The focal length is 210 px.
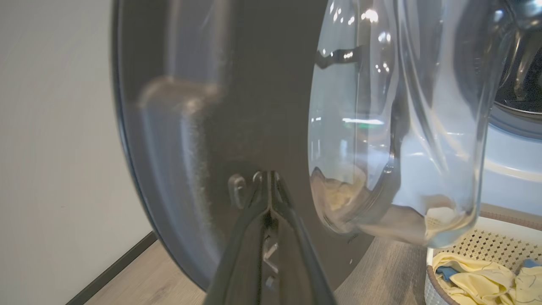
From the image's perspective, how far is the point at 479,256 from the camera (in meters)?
0.430

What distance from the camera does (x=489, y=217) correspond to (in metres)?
0.408

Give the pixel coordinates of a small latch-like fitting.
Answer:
(237, 191)

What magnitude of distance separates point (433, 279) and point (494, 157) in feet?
0.858

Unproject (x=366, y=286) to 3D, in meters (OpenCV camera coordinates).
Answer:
(0.235, 0.337, 0.498)

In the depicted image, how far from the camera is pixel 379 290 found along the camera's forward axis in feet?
1.574

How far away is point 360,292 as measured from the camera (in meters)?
0.490

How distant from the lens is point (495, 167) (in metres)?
0.383

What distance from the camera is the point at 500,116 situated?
0.344 metres

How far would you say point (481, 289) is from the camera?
352 millimetres

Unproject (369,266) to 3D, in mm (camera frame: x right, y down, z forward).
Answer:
(256, 306, 531)

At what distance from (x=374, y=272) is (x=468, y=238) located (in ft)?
0.735

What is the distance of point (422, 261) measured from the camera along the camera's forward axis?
497mm

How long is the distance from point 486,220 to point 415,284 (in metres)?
0.210
